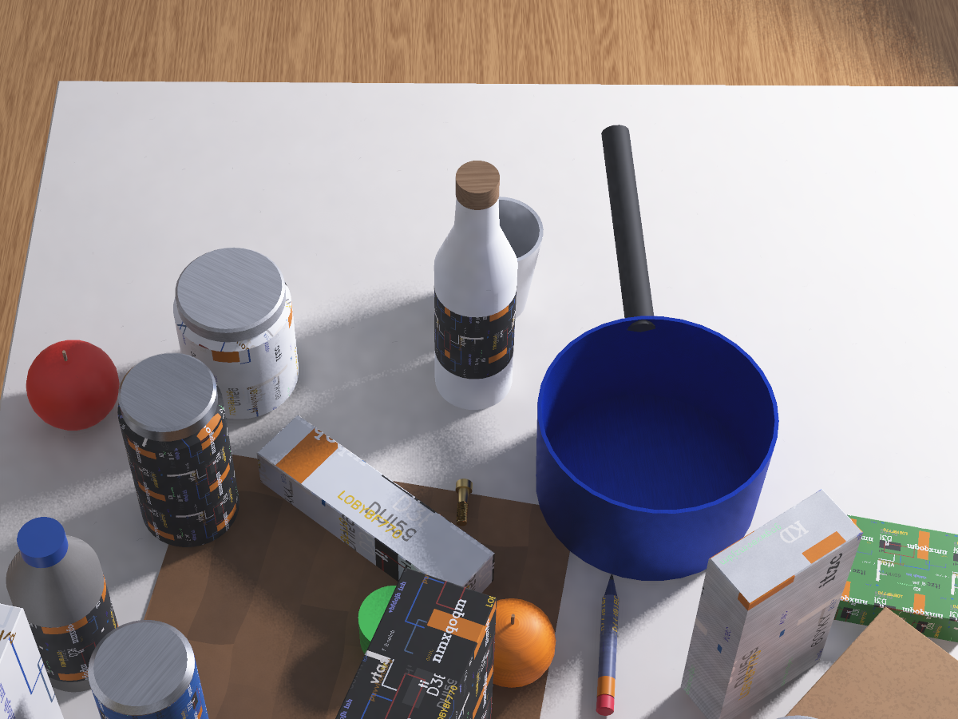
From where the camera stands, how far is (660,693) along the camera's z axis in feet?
4.226

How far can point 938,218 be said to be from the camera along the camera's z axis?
1552mm

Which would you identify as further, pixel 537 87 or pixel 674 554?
pixel 537 87

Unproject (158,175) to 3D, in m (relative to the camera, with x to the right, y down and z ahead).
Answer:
(-0.269, -0.155, 1.568)

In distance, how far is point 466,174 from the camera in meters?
1.263

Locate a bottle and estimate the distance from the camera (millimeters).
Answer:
(475, 296), 1318 millimeters

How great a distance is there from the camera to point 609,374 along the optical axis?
1405mm

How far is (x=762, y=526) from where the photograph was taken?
1.166m

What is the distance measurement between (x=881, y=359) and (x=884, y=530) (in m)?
0.180

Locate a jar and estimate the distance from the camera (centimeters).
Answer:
(179, 449), 124.5 centimeters

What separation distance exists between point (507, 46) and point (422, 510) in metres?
1.520

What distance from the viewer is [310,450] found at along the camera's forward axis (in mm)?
1356

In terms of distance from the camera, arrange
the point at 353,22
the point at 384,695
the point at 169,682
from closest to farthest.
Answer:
1. the point at 384,695
2. the point at 169,682
3. the point at 353,22

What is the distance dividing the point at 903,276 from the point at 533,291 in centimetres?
30.1

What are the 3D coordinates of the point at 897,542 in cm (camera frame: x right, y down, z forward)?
(29.8, 13.0, 133.0)

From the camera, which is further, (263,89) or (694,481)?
(263,89)

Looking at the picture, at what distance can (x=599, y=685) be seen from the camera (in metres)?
1.280

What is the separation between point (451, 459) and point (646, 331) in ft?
0.575

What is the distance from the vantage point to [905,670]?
1250 millimetres
